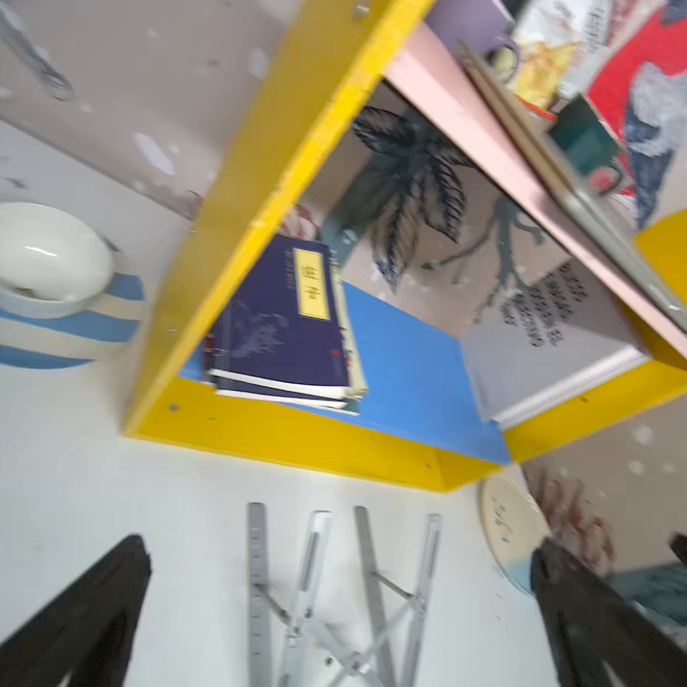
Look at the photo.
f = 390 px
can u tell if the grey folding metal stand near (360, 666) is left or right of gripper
Right
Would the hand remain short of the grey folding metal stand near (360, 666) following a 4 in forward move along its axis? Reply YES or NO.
YES
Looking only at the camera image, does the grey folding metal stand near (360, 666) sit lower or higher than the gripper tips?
Lower
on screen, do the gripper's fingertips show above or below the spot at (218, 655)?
Above
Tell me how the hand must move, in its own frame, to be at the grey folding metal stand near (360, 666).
0.6 in right / 13.6 in down / 5.3 in forward
